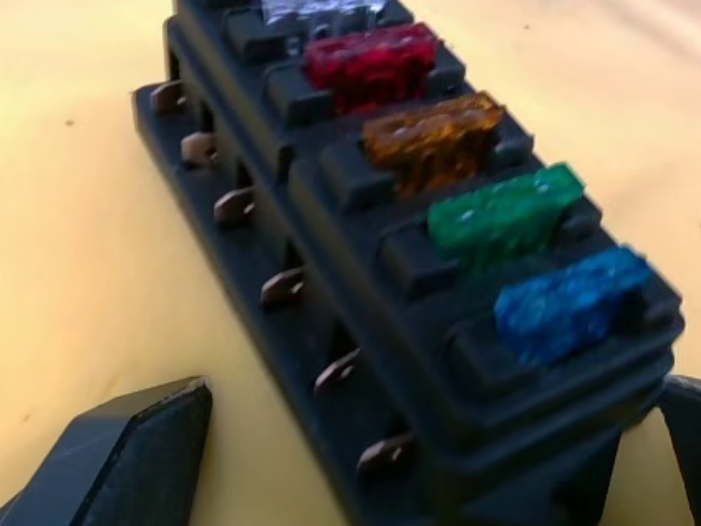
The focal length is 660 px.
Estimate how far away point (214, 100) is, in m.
0.106
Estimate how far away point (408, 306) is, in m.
0.082
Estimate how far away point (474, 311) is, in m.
0.082
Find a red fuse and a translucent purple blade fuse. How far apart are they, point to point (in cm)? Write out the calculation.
Red fuse: pixel (370, 70), depth ≈ 10.0 cm
Translucent purple blade fuse: pixel (559, 314), depth ≈ 7.6 cm
Offset across the image ≈ 4.4 cm
Depth offset = 10.0 - 7.6 = 2.4 cm
Total distance = √(offset across the image² + depth offset²) = √(4.4² + 2.4²) = 5.0 cm
